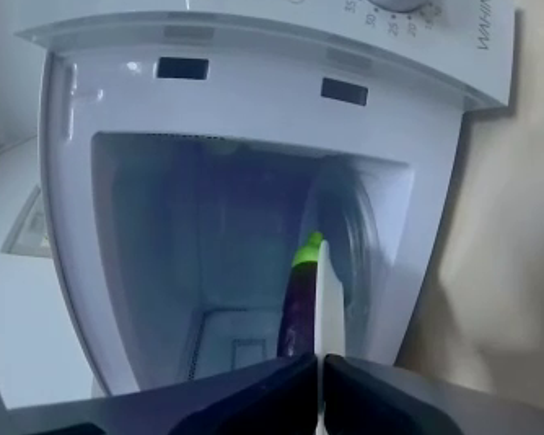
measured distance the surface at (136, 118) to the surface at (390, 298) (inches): 7.7
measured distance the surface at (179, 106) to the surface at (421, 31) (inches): 4.6
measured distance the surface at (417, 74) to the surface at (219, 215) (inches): 12.9
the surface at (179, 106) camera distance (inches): 4.6
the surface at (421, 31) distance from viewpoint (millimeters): 84
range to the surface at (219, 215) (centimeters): 38.3
